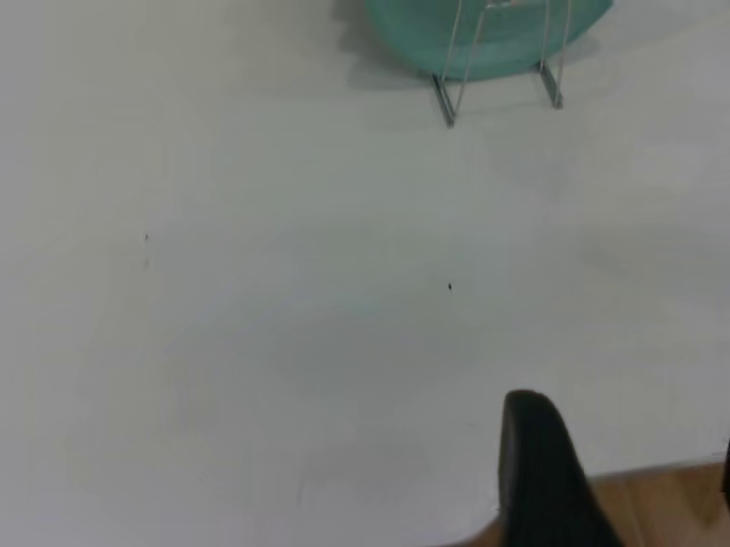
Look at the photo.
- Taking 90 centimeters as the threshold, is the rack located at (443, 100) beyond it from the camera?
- no
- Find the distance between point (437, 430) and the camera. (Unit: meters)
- 0.445 meters
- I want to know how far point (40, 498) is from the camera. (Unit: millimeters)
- 434 millimeters
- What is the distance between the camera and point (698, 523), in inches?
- 16.4 inches
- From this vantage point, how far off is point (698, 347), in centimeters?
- 45.6 centimeters
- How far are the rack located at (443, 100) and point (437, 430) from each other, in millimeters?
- 269 millimeters
